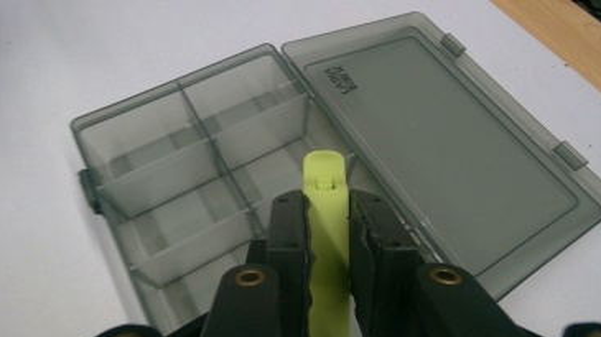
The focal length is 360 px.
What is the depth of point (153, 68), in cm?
27.2
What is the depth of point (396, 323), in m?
0.073
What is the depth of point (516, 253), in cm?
20.9
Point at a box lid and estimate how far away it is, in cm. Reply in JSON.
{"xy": [496, 193], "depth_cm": 22.7}
